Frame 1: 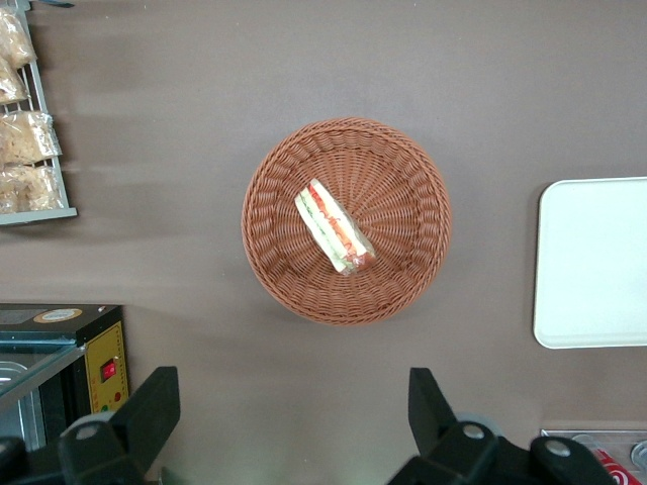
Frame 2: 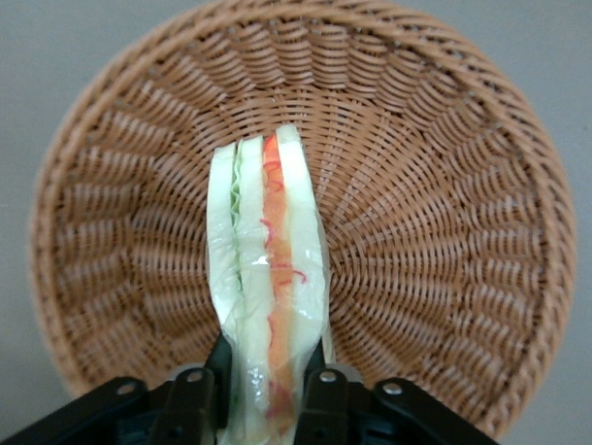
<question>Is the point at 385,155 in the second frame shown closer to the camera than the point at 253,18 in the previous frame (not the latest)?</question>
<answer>Yes.</answer>
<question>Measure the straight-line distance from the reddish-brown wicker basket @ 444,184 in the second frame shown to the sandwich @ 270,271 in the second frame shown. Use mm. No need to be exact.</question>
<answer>140mm.</answer>
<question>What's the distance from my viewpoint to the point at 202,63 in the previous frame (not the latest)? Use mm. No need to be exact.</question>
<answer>571mm.</answer>
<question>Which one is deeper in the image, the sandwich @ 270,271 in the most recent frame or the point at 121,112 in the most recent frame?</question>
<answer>The point at 121,112 in the most recent frame.</answer>
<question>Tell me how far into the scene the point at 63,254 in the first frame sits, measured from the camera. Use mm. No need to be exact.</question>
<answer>627mm.</answer>
